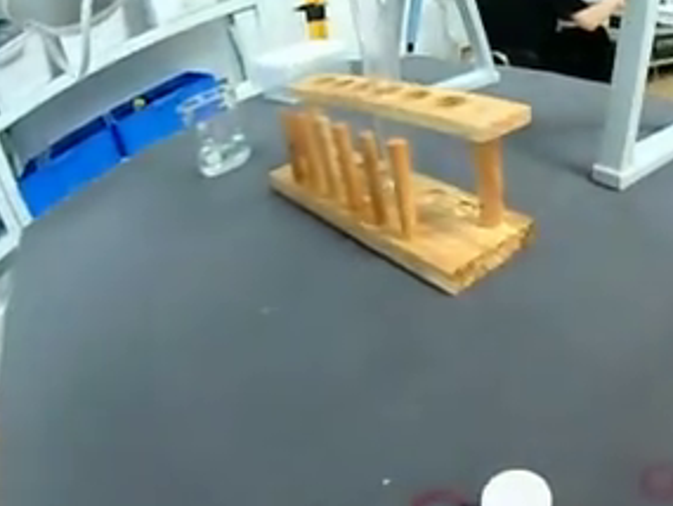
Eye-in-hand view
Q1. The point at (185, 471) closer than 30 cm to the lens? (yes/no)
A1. Yes.

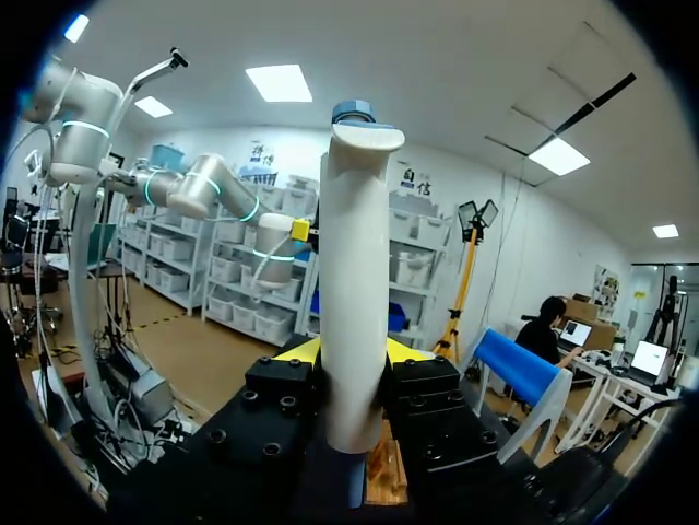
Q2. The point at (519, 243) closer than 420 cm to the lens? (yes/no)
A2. Yes.

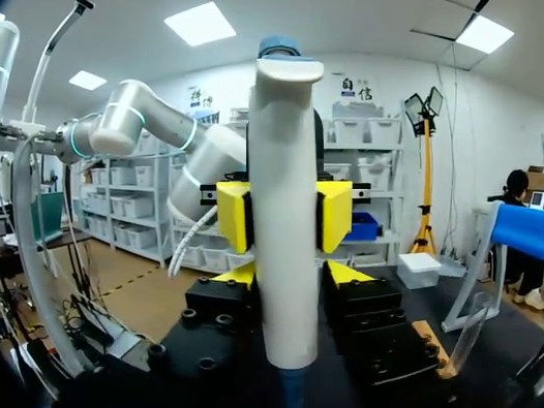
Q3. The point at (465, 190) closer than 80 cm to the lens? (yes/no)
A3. No.

